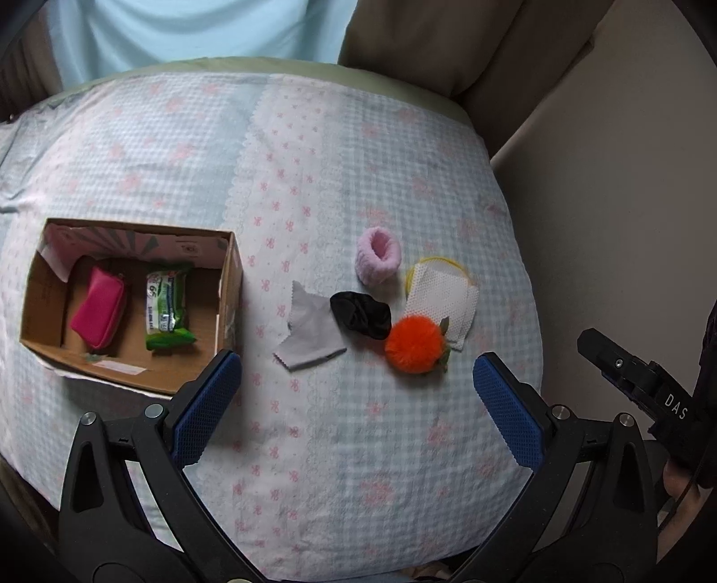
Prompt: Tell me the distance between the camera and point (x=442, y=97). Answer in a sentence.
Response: Measured from the camera, point (x=442, y=97) is 64.2 cm away.

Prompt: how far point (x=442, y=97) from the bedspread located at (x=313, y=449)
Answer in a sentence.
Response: As the crow flies, point (x=442, y=97) to the bedspread located at (x=313, y=449) is 85.4 cm.

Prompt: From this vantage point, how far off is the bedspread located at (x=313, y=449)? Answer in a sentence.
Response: The camera's distance to the bedspread located at (x=313, y=449) comes out to 28.6 cm.

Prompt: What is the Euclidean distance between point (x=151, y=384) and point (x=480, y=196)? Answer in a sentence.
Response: The estimated distance from point (x=480, y=196) to point (x=151, y=384) is 60.0 cm.

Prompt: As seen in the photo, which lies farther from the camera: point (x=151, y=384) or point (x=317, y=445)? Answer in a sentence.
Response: Of point (x=151, y=384) and point (x=317, y=445), the one farther from the camera is point (x=317, y=445).

